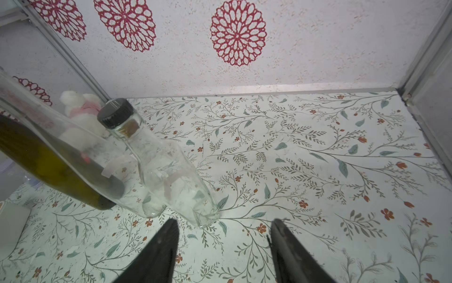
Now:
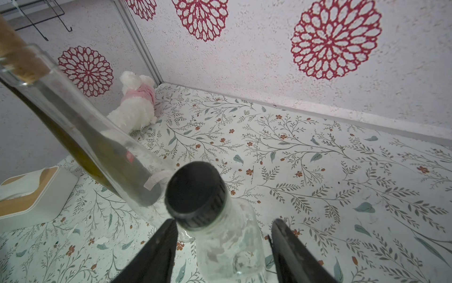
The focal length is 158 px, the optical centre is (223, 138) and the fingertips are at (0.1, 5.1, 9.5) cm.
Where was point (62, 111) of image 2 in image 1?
[6, 98]
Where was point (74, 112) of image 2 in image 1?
[19, 99]
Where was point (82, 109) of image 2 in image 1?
[28, 99]
